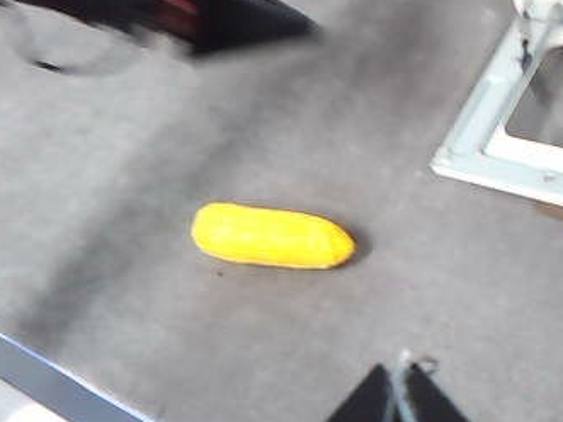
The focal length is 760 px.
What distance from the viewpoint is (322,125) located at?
25.29 inches

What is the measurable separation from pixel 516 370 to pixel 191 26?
0.928 feet

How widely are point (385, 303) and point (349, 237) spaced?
55 mm

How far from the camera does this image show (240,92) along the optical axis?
70.6 centimetres

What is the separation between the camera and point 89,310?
25.52 inches

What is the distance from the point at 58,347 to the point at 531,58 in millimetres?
432

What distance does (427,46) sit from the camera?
0.635 metres

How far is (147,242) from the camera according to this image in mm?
660

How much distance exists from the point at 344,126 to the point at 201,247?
152 millimetres

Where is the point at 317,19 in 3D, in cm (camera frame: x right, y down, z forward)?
(3.3, -17.6, 71.2)

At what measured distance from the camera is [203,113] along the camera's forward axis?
712mm

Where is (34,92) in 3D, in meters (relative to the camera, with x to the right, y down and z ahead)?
(-0.247, -0.120, 0.837)

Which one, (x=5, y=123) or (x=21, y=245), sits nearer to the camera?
(x=21, y=245)

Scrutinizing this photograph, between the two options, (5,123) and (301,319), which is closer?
(301,319)

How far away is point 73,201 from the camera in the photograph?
2.381 ft

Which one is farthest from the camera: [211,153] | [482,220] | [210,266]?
[211,153]

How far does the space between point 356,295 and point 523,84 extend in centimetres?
20.1

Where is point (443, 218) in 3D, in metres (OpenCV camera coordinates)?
(0.115, 0.005, 0.541)

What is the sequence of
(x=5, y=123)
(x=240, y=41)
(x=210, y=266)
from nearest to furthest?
(x=240, y=41) < (x=210, y=266) < (x=5, y=123)

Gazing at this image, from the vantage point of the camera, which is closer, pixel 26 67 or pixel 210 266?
pixel 210 266

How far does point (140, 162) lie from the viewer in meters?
0.714

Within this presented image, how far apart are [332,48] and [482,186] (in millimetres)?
214

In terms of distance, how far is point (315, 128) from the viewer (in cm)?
64.3
